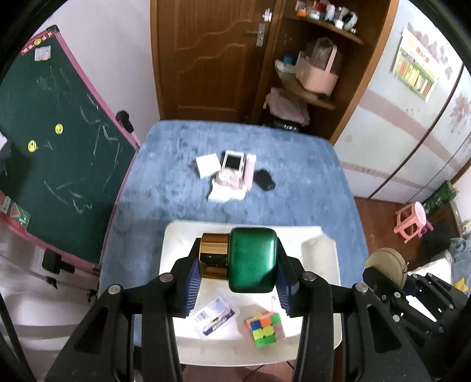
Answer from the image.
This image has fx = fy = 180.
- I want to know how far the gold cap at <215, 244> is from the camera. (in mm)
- It's about 95 millimetres away.
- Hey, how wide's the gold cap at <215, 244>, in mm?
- About 16 millimetres, judging by the image.
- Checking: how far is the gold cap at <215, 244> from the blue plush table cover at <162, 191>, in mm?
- About 367 millimetres, straight-line.
